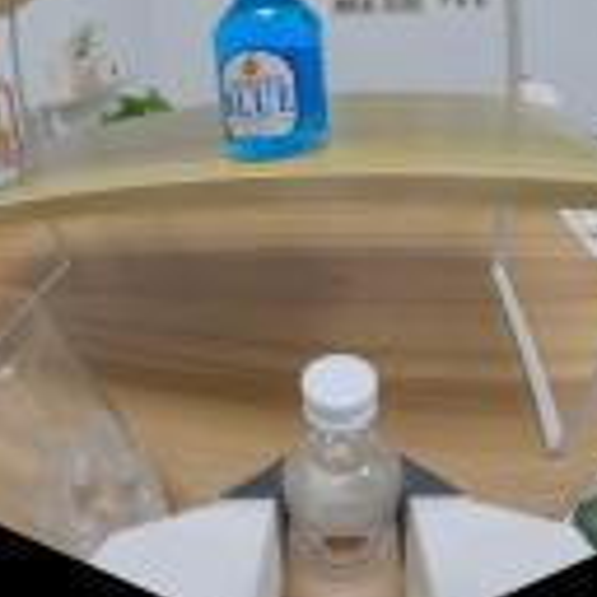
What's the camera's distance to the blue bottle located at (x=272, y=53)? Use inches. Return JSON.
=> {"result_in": 4.4}
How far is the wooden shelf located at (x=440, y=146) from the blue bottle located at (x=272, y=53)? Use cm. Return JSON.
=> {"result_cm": 7.0}
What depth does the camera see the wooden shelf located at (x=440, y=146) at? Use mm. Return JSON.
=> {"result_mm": 137}
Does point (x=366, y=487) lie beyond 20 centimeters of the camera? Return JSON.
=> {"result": false}
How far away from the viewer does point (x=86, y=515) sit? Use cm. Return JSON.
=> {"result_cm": 11.8}
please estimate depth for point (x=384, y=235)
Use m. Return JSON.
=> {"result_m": 0.419}
